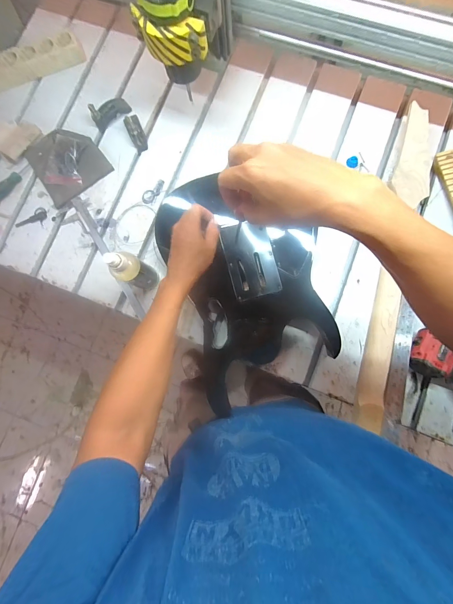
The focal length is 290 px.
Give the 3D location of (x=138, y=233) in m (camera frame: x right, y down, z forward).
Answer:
(-0.191, -0.151, 0.632)

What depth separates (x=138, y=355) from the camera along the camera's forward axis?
0.379 m

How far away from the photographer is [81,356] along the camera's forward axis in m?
1.448

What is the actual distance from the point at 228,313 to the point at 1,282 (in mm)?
1381

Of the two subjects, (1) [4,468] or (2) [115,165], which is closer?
(2) [115,165]

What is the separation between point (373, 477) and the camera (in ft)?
0.940

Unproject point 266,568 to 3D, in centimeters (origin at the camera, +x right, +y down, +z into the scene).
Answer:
(2.7, 17.8, 20.3)

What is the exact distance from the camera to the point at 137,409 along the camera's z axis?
0.353 metres

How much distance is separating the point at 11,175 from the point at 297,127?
2.136 feet

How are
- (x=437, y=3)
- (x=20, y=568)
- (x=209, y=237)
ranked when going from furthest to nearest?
(x=437, y=3)
(x=209, y=237)
(x=20, y=568)

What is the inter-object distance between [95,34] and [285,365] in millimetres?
903

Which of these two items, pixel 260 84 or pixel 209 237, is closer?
pixel 209 237

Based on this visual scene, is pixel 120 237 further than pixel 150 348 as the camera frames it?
Yes

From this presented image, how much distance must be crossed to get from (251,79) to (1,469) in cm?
182.7

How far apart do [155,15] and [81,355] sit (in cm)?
138.0

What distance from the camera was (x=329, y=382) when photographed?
1.871 feet

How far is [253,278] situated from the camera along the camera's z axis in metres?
0.542

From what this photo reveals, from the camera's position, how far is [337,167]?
0.257 m

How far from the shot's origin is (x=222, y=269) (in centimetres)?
55.0

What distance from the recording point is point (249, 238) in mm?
541

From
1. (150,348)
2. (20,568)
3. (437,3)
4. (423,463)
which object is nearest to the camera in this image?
(20,568)

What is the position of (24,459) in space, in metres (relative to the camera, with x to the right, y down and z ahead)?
(-0.930, 0.717, 1.397)

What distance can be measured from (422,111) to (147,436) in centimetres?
73.2
